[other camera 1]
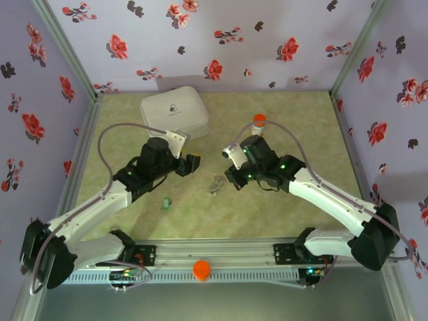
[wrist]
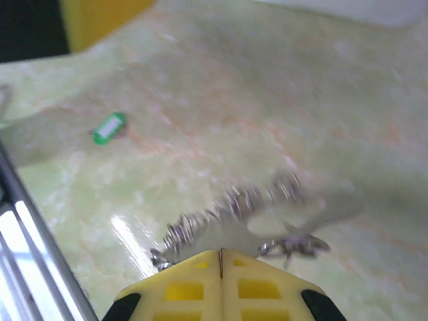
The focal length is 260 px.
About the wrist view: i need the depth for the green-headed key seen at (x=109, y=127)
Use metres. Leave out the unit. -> 0.325
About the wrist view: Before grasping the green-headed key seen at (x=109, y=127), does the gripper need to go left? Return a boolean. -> True
